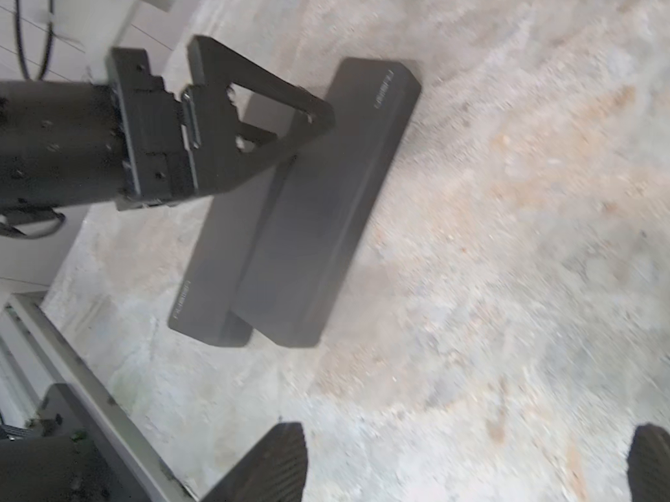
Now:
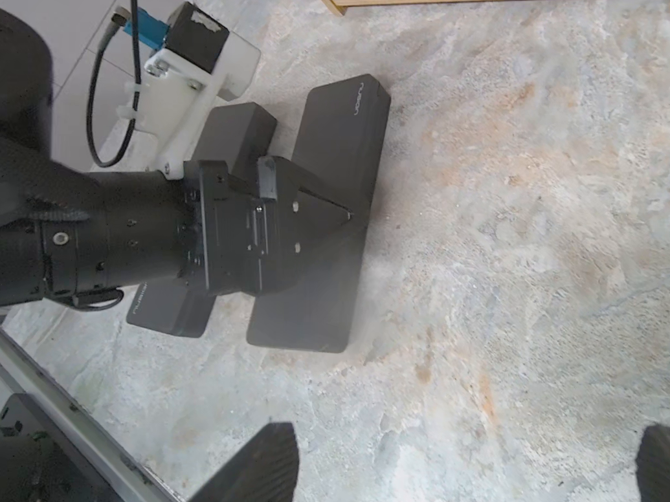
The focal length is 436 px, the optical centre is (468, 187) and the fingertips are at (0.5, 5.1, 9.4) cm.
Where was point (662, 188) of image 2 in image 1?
out of view
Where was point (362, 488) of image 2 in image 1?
out of view
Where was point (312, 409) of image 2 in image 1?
[364, 453]
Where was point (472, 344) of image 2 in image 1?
[557, 406]
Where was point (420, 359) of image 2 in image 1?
[492, 414]
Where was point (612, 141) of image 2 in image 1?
out of view
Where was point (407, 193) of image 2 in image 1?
[473, 209]
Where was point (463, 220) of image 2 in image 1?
[544, 250]
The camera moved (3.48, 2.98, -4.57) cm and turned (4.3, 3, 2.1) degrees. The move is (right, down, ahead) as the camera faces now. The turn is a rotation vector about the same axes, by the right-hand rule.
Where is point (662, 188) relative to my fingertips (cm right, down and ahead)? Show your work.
Same point in image 1: out of view, so can't triangulate
Depth ≈ 24.2 cm
Right of the camera = (x - centre x) · depth / focal length = (662 - 468) · 24.2 / 436 = 10.8 cm
Down from the camera = (y - centre y) · depth / focal length = (188 - 187) · 24.2 / 436 = 0.1 cm
Offset = (right, down, depth) - fingertips = (10.8, 0.1, 24.2) - (0.5, 5.1, 9.4) = (10.3, -5.0, 14.8) cm
If I closed now, would that point be between the fingertips? no
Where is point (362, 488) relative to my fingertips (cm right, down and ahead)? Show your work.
Same point in image 1: out of view, so can't triangulate
Depth ≈ 25.2 cm
Right of the camera ≈ -6.1 cm
Down from the camera ≈ 16.2 cm
Offset = (right, down, depth) - fingertips = (-6.1, 16.2, 25.2) - (0.5, 5.1, 9.4) = (-6.6, 11.1, 15.8) cm
If I closed now, would that point be between the fingertips? no
